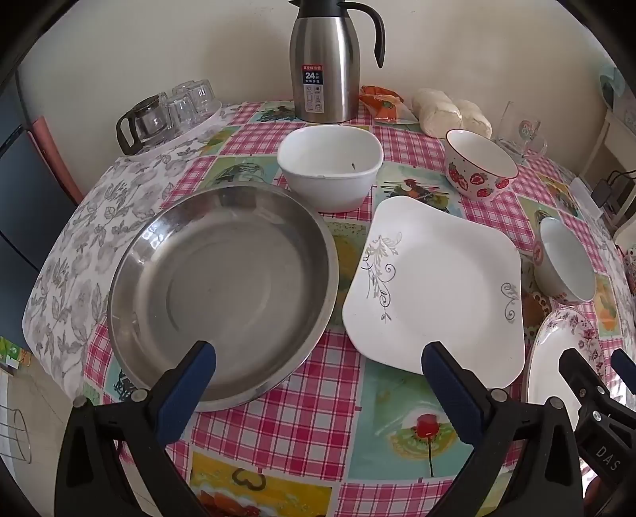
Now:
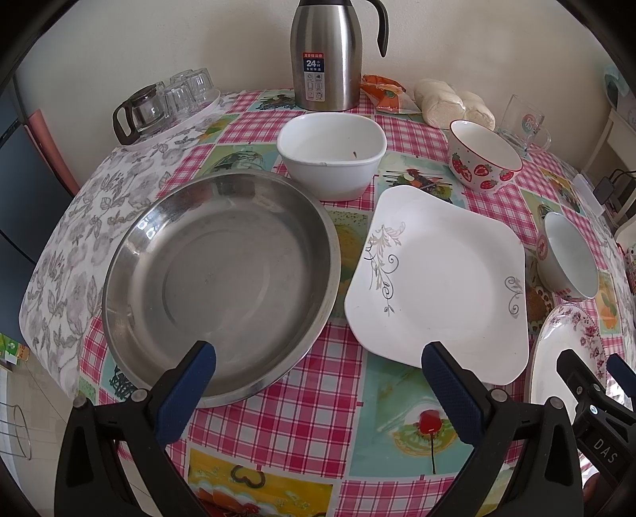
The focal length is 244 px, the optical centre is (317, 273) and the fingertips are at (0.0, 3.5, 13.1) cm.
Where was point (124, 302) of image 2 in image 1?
[129, 309]
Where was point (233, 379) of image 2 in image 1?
[234, 385]
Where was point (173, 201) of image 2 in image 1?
[176, 212]
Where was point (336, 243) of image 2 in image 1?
[334, 253]
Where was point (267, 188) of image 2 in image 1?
[268, 200]
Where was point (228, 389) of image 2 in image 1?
[229, 393]
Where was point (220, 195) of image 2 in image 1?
[223, 207]
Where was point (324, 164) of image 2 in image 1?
[322, 176]
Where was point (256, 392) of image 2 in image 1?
[257, 396]
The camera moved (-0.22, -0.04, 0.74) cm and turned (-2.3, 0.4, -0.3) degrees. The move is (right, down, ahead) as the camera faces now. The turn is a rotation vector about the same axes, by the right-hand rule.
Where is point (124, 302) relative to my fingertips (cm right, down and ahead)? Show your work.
In image 1: (129, 309)
Lens distortion: too large to triangulate
Estimated depth ~ 18.7 cm
Right of the camera ~ -19.4 cm
Down from the camera ~ 2.9 cm
Offset = (right, down, depth) - fingertips = (-19.4, 2.9, 18.7) - (0.0, 3.5, 13.1) = (-19.4, -0.6, 5.6) cm
Between the fingers? no
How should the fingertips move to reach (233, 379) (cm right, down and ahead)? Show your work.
In image 1: (234, 385)
Lens distortion: too large to triangulate
Estimated depth ~ 16.4 cm
Right of the camera ~ -6.3 cm
Down from the camera ~ 8.0 cm
Offset = (right, down, depth) - fingertips = (-6.3, 8.0, 16.4) - (0.0, 3.5, 13.1) = (-6.3, 4.5, 3.3) cm
Between the fingers? no
